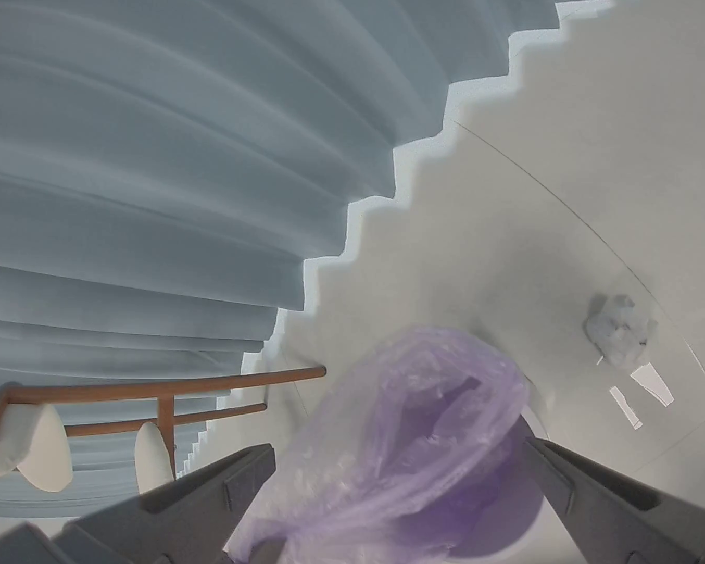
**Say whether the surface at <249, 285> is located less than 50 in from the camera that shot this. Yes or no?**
yes

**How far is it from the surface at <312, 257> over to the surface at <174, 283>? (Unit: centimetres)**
Roughly 35.7 cm in a straight line.

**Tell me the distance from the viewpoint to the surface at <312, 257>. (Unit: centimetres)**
It's about 76.1 cm away.

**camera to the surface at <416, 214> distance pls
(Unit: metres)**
I'd say 0.592 m.

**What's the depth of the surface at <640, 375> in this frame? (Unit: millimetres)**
245 mm or so.

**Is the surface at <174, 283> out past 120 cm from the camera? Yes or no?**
no

